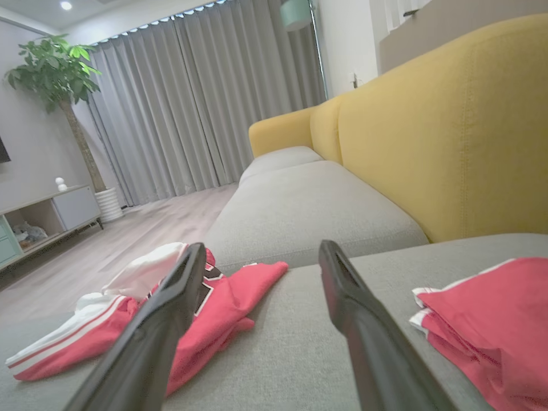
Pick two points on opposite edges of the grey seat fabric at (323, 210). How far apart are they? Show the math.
Physical size: about 49.6 cm
Edge pixels: (208, 231), (388, 199)
Size in the image = sqrt((388 - 208)^2 + (231 - 199)^2) = 183 px
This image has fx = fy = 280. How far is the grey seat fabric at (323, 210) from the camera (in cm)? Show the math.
Distance from the camera = focal length * physical size / size in the image = 280 * 49.6 / 183 = 75.9 cm
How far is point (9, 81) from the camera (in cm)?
248.0
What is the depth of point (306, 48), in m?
3.200
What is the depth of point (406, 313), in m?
0.284
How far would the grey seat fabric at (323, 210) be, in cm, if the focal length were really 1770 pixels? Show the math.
Distance from the camera = focal length * physical size / size in the image = 1770 * 49.6 / 183 = 479.7 cm
